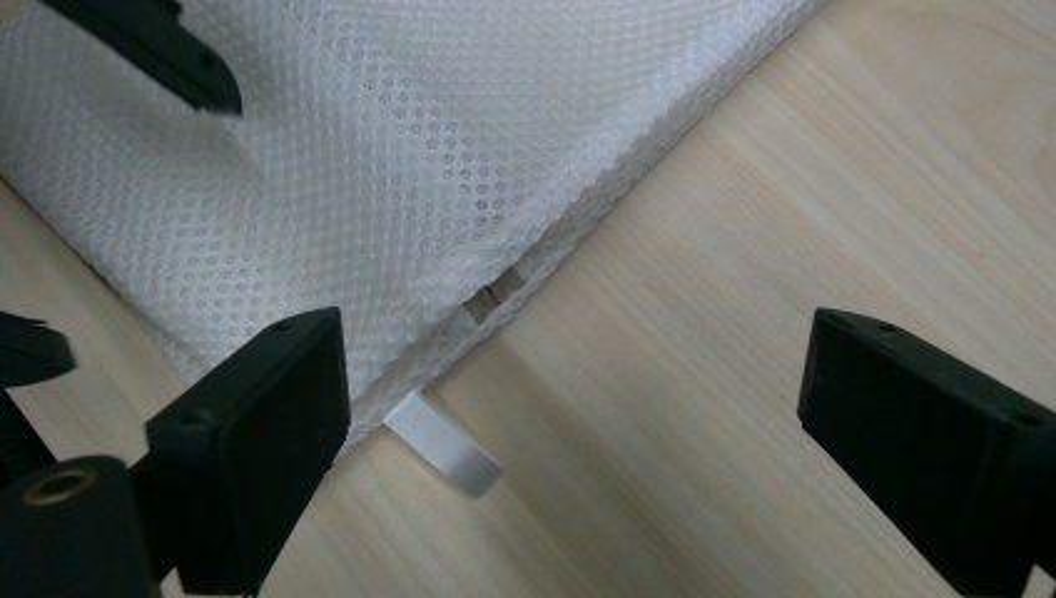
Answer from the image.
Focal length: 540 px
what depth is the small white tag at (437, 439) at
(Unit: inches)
5.4
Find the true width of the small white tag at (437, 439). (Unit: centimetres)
1.2
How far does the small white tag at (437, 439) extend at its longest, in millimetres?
31
